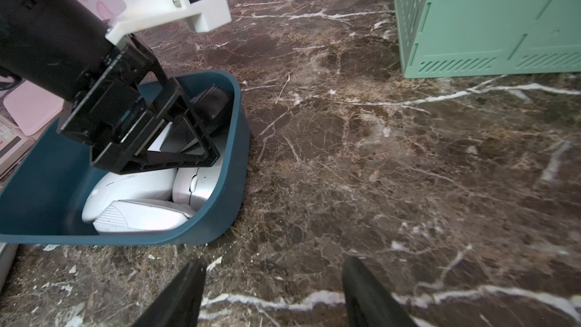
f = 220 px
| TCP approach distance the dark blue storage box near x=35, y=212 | 11.2 centimeters. |
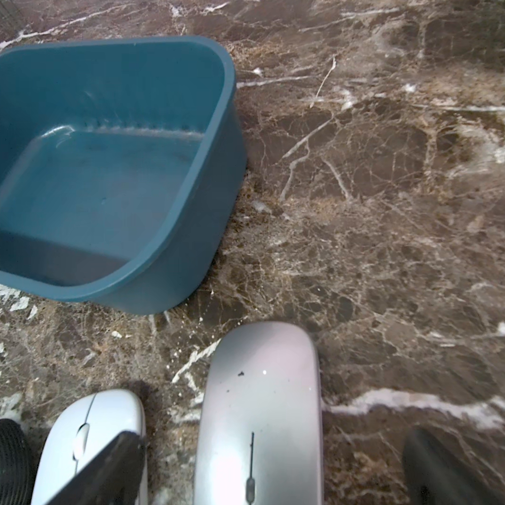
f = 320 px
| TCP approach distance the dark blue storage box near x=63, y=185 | 20.7 centimeters. |
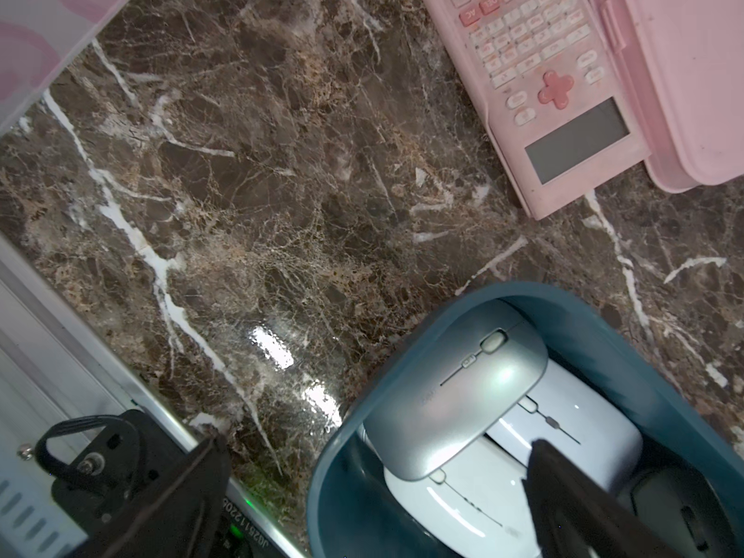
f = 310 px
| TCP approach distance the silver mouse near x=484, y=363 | 6.8 centimeters. |
